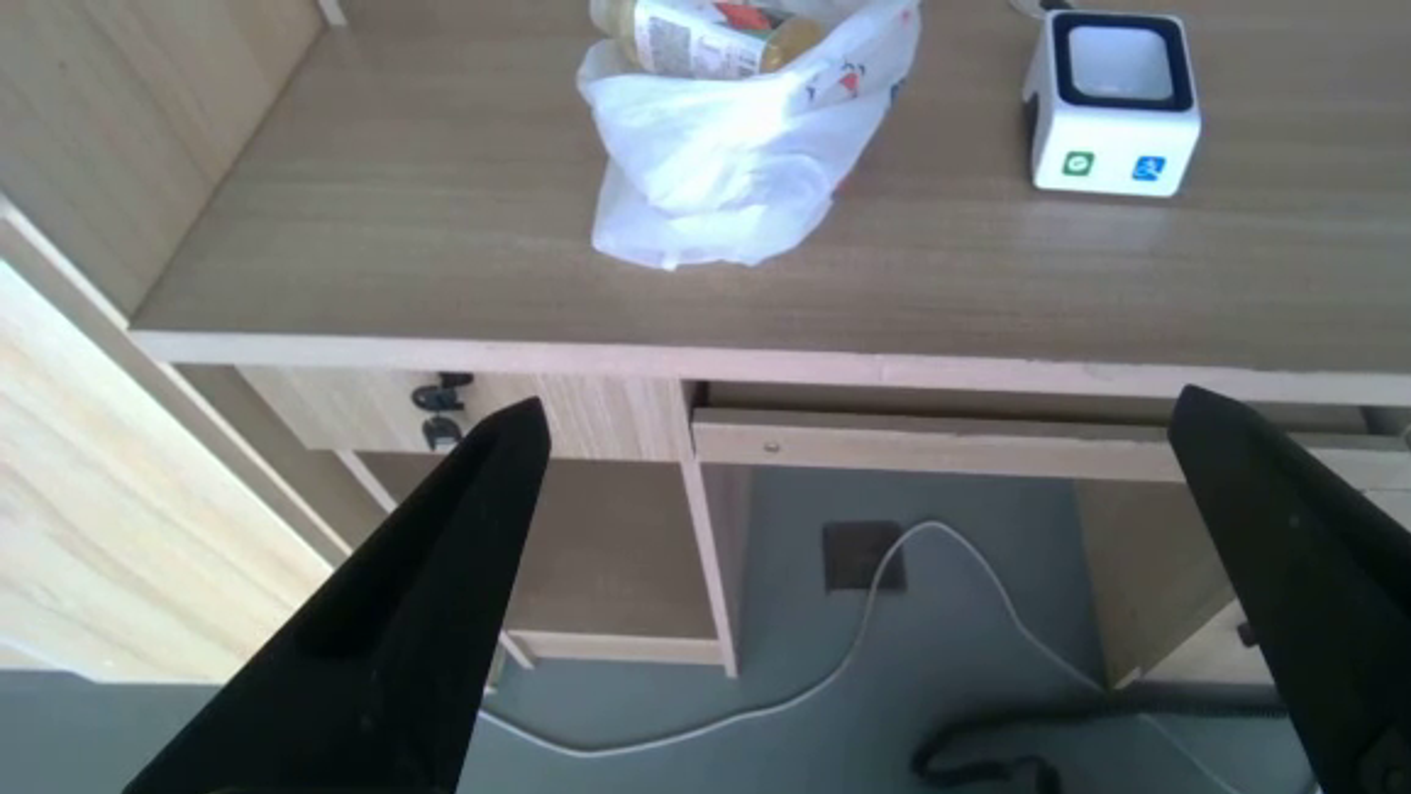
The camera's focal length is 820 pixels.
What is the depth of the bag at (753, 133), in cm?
43.6
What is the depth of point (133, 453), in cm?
54.9
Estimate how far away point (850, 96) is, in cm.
42.7
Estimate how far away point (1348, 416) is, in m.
0.55
